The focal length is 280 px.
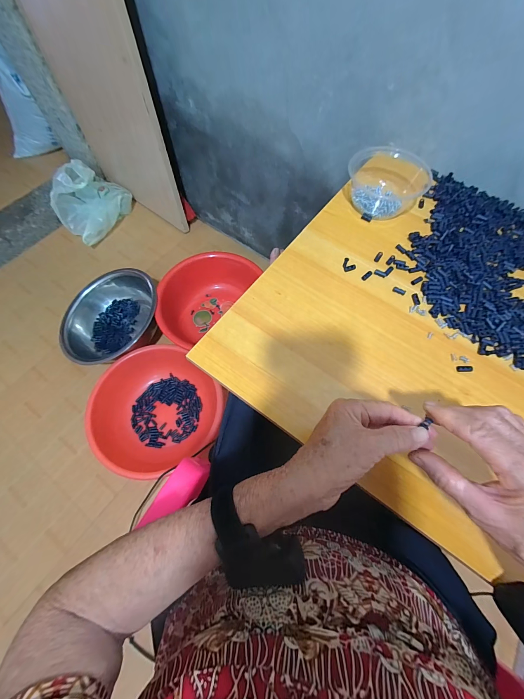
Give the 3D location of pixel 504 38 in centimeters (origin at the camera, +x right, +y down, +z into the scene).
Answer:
(33.7, -43.3, 38.6)

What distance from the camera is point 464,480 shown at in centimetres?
23.0

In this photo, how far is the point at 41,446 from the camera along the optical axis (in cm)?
81.1

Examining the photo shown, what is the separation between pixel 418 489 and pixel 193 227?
3.813 feet

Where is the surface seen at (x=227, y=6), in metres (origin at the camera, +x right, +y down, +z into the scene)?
(-0.067, -0.677, 0.549)

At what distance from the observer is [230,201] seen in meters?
0.973

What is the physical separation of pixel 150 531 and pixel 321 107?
783 mm

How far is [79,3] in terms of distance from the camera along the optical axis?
610 mm

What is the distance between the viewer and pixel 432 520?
1.006 feet

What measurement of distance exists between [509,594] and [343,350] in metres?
0.290

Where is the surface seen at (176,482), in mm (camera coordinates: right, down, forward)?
(-102, 159, 331)

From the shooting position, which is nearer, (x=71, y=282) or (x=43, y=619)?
(x=43, y=619)

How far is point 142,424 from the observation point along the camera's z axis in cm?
82.5

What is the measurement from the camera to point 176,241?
44.15 inches

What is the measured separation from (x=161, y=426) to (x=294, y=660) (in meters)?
0.686

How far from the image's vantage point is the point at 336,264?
0.453 meters

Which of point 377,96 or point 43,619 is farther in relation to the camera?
point 377,96

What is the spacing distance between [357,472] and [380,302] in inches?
11.38

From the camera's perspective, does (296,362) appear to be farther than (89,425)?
No

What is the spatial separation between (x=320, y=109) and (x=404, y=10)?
0.644 feet

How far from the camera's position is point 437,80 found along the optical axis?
17.75 inches

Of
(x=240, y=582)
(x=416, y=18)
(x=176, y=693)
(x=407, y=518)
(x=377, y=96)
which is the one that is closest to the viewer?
(x=176, y=693)

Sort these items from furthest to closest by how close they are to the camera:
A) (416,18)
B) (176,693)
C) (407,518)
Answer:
(416,18), (407,518), (176,693)
